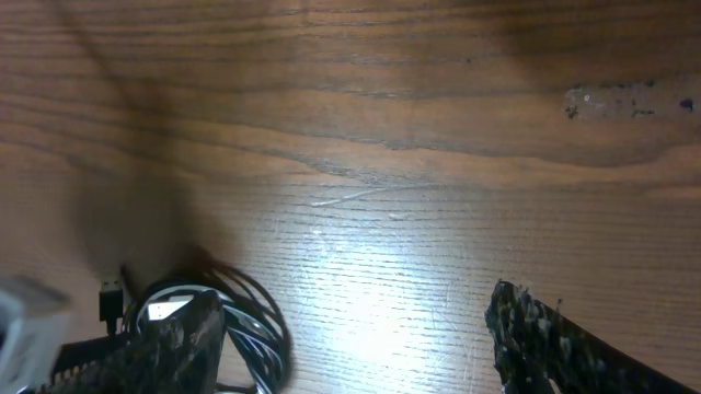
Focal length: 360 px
From the viewpoint of this photo, point (514, 358) is 8.0 centimetres away.
Of the two, point (537, 54) and point (533, 329), the farther is point (537, 54).
Taking depth into account, point (427, 23) and point (514, 358) are 15.1 centimetres apart.
Seen from the camera, point (245, 103) lies further off than point (427, 23) by about 3.3 centimetres.
Of point (362, 97) and point (83, 218), the one farther from the camera is point (83, 218).
